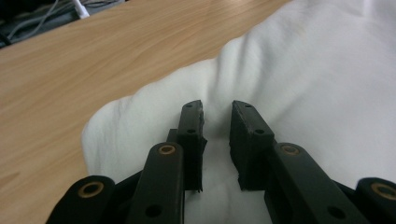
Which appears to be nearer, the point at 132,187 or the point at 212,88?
the point at 132,187

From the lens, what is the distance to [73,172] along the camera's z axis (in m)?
0.151

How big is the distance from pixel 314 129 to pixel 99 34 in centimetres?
26.3

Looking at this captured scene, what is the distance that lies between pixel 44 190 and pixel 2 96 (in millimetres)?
131

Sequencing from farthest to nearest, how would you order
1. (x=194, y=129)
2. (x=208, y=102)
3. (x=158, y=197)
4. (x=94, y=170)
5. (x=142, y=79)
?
(x=142, y=79)
(x=208, y=102)
(x=94, y=170)
(x=194, y=129)
(x=158, y=197)

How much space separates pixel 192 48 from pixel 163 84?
7.6cm

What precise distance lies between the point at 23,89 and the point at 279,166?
256mm

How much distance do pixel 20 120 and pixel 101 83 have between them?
0.078 m

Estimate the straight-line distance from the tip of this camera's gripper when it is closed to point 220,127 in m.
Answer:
0.030

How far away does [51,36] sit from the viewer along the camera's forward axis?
26.7 centimetres

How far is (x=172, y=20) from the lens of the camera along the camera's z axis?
261 millimetres

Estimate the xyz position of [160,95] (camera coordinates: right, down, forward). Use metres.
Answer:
(-0.031, -0.013, 0.163)

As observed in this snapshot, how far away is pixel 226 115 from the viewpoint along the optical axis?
5.83 inches

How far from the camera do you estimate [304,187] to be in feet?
0.181

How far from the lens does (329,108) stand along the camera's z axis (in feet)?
0.490

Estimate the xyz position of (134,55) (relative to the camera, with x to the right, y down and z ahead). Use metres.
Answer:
(-0.071, -0.063, 0.226)

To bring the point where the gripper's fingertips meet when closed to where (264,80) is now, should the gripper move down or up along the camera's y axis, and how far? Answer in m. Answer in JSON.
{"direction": "up", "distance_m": 0.033}

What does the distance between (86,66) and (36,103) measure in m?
0.060

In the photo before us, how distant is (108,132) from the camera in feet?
0.470

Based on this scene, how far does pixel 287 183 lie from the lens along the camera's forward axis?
0.060 meters

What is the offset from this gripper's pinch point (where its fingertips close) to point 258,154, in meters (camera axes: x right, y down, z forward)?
(0.014, 0.009, -0.034)

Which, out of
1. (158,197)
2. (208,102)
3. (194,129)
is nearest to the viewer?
(158,197)

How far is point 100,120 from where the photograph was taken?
0.488ft

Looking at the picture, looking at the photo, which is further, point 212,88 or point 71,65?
point 71,65

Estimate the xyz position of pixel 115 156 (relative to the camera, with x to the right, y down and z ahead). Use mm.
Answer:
(-53, 28, 131)

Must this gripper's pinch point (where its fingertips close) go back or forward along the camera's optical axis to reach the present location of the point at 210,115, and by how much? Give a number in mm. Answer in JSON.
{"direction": "forward", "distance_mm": 38}

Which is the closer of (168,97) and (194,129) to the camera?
(194,129)
